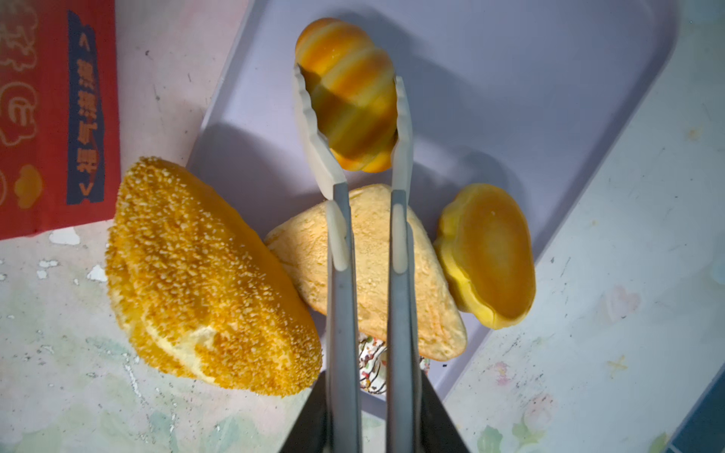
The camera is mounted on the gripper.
1. If this photo were printed on thin paper and viewed through the back against a light, would the flat pale bun appear to the right or left of the seeded loaf?
left
2. If the picture were reflected across its vertical centre line, is the flat pale bun then to the right or left of the small yellow roll at pixel (x=486, y=255)?
right
3. If you nudge a selection box from the small yellow roll at pixel (x=486, y=255) to the seeded loaf on this image using arrow keys, do you press right or left?
left
4. Which of the striped twist roll at pixel (x=349, y=125) or the small yellow roll at pixel (x=486, y=255) sits with a smaller gap to the image's upper border?
the striped twist roll
